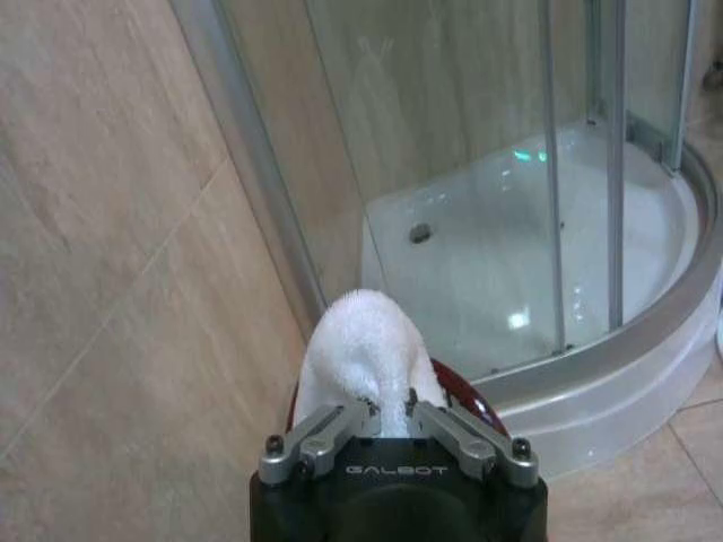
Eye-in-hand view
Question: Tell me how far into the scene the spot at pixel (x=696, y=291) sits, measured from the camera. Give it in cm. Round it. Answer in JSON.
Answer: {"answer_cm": 67}

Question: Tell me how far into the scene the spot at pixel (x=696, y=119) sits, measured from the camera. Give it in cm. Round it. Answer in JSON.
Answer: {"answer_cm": 120}

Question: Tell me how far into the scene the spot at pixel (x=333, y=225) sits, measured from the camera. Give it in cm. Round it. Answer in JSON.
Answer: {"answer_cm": 50}

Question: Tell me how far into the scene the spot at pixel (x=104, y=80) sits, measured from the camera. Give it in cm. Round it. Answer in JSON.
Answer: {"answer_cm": 27}

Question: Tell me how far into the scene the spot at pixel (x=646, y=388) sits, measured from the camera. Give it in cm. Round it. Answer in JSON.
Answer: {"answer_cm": 60}

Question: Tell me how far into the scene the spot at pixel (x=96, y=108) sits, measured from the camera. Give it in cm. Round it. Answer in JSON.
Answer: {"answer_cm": 26}

